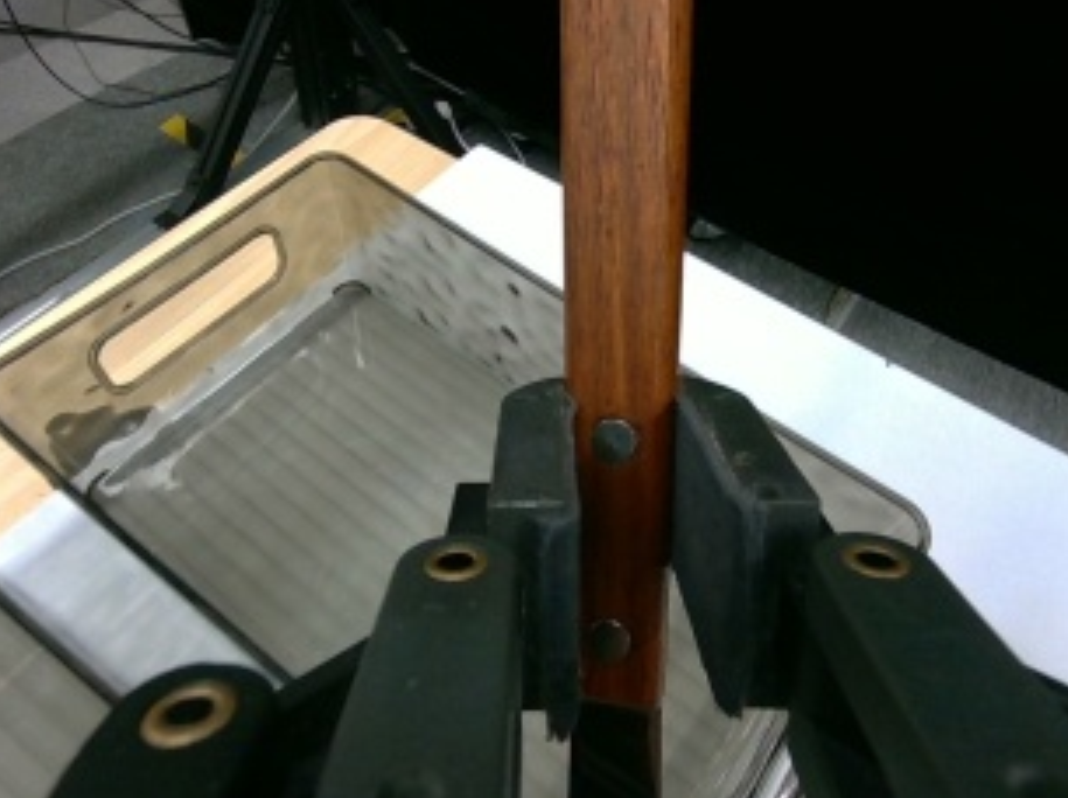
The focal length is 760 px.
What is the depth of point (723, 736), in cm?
26.4
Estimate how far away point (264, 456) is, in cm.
30.9
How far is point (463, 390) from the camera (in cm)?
33.4
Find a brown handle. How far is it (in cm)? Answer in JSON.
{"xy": [625, 5], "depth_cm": 8.1}
